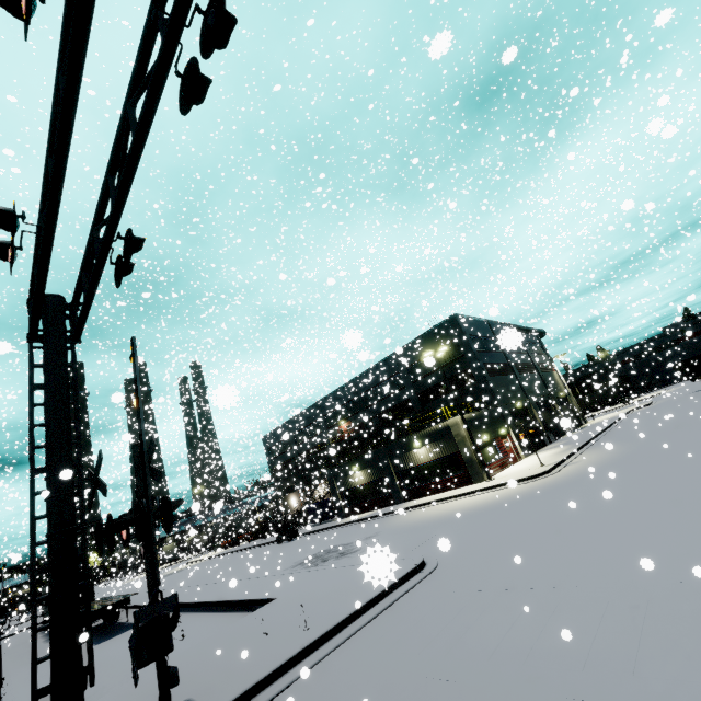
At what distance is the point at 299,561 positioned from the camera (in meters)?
20.7

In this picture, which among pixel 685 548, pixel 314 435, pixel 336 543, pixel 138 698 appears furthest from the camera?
pixel 314 435

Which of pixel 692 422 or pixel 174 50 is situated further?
pixel 692 422

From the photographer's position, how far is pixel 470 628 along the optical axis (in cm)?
656

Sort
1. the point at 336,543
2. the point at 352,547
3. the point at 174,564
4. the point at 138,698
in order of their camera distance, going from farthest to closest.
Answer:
the point at 174,564, the point at 336,543, the point at 352,547, the point at 138,698

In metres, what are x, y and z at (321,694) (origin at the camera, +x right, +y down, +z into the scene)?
(-0.51, 6.02, 6.12)

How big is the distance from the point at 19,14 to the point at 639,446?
25897 mm

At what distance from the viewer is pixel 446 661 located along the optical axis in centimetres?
581

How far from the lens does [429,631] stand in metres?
6.98

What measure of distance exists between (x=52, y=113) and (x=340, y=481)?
1389 inches

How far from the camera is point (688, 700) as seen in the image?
143 inches

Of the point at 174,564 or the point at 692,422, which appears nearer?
the point at 692,422

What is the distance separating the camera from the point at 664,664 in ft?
13.8

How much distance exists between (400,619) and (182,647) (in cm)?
964

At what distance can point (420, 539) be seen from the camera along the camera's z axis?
15328 mm

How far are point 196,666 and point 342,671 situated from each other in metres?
4.68

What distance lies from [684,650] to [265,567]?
23389mm

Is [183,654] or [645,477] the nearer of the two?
[183,654]

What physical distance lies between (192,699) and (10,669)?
20725 mm

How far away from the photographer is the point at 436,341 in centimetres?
3688

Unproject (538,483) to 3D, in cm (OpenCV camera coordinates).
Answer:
(992, 703, 1852)

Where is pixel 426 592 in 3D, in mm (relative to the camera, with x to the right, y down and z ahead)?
(1977, 6272, 9102)

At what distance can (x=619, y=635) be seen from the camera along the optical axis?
4.95 meters
